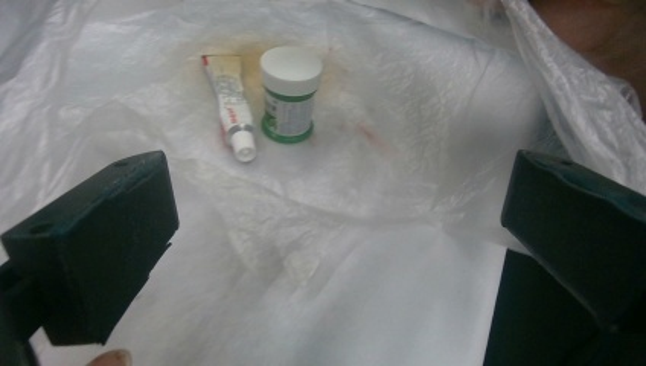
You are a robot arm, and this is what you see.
Depth to the spot at column 166, row 232, please. (Unit: cm) Tell me briefly.
It's roughly 7.7 centimeters from the lens.
Does the spot at column 166, row 195 fall at a range of less than 3.8 centimeters from the camera? (Y/N)
N
Hey, which is nearer the camera, the spot at column 83, row 90 or the spot at column 530, row 293? Tell me briefly.
That would be the spot at column 530, row 293.
Give me the depth of the spot at column 31, row 180. (Unit: cm) Tell me briefly.
18.6 centimeters, roughly.
Estimate, in the real 3D scene, the distance from the spot at column 83, row 90 to the spot at column 319, row 269. (Unit: cm) Tell me briefly.
Around 21.2 centimeters.
Could you estimate how far the spot at column 352, row 234 is from the camera (cm)? Tell me briefly.
Its depth is about 20.1 centimeters.
